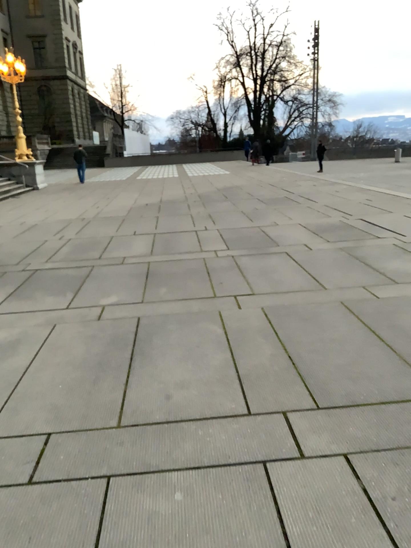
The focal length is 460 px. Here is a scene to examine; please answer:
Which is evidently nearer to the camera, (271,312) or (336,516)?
(336,516)

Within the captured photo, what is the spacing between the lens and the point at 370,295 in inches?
173

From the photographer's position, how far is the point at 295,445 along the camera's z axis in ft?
7.59

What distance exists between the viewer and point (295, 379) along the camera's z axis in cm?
296

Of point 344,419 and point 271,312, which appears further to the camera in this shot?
point 271,312

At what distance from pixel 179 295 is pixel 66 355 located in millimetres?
1522

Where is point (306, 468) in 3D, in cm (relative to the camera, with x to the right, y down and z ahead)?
(48, 94, 215)

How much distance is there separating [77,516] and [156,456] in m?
0.47

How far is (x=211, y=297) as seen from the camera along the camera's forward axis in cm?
462

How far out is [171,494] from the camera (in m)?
2.04

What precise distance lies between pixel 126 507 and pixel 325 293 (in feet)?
10.1

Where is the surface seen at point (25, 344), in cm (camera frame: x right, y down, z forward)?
(-146, 63, 373)

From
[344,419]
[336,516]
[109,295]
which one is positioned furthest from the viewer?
[109,295]

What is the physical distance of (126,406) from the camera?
9.02 ft

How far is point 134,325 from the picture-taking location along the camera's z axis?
4.02 meters

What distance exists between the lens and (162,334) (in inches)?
150

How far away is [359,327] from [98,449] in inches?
90.5

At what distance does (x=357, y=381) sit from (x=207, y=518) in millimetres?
1424

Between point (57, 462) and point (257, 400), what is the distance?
3.80 feet

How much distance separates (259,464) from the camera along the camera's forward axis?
2.19 m

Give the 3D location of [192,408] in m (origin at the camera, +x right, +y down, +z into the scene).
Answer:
(-0.07, 0.83, 2.69)

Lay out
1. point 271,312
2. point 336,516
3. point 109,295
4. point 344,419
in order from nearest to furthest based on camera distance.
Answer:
point 336,516, point 344,419, point 271,312, point 109,295

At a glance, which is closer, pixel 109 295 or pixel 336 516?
pixel 336 516
